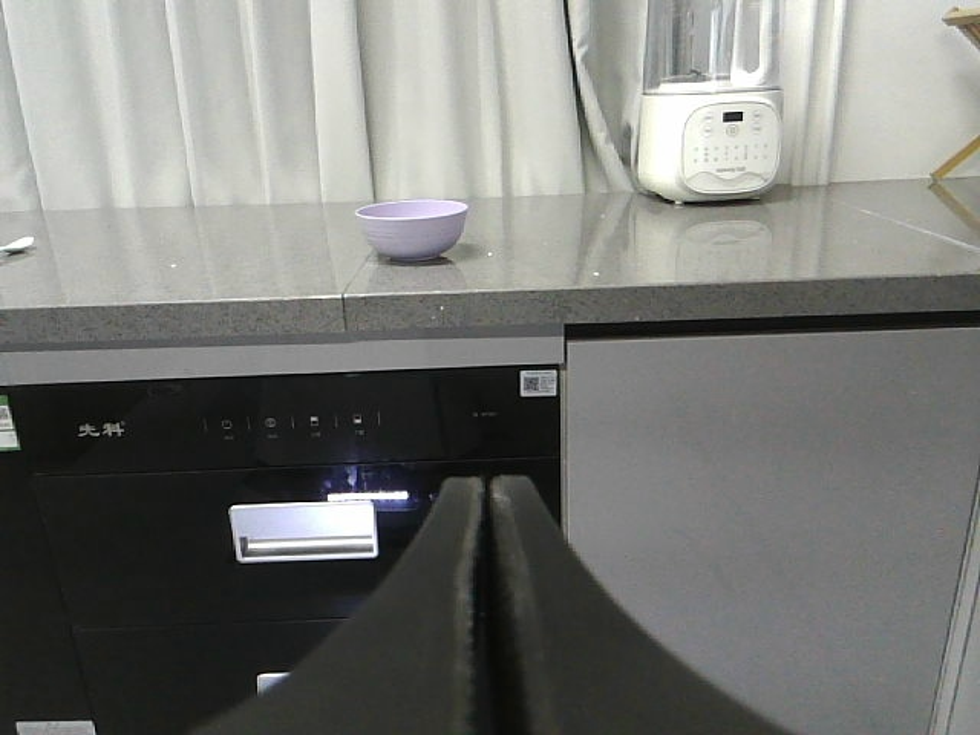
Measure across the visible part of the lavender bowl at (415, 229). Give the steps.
True span ≈ 11.2 cm
Endpoints: (365, 234), (463, 225)
Span in the image = √((463 - 365)² + (234 - 225)²) = 98 px
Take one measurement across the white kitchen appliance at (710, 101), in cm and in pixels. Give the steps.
True span ≈ 20.5 cm
Endpoints: (642, 101), (781, 101)
Span in the image = 781 - 642 = 139 px
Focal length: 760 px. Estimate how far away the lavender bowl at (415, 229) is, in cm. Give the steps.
Distance from the camera = focal length · true span / span in the image = 760 · 11.2 / 98 = 86.9 cm
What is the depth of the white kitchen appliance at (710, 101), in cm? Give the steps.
Distance from the camera = focal length · true span / span in the image = 760 · 20.5 / 139 = 112.1 cm
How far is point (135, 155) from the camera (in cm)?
134.6
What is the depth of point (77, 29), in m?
1.305
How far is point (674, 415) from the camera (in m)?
0.831
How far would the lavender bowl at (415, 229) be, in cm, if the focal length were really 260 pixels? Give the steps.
Distance from the camera = focal length · true span / span in the image = 260 · 11.2 / 98 = 29.7 cm
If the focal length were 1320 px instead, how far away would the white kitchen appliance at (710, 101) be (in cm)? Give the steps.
Distance from the camera = focal length · true span / span in the image = 1320 · 20.5 / 139 = 194.7 cm
